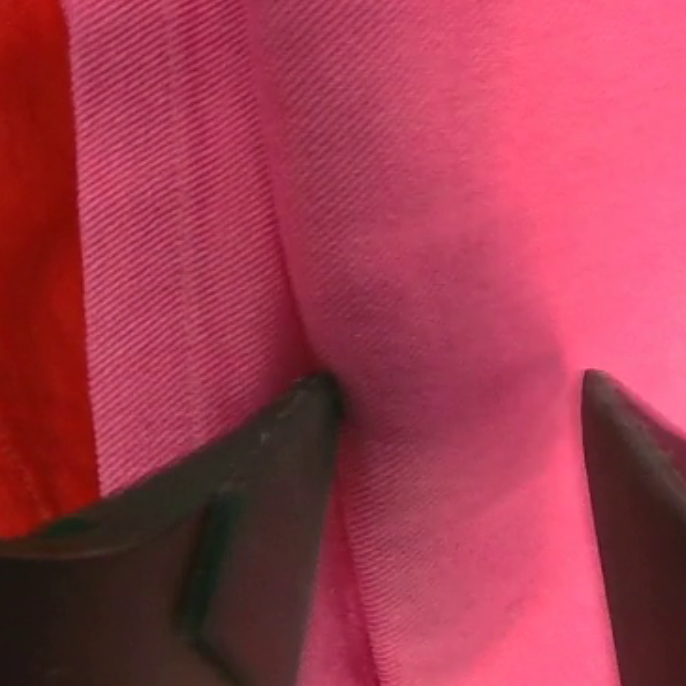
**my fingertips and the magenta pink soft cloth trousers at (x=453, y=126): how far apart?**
about 5.3 cm

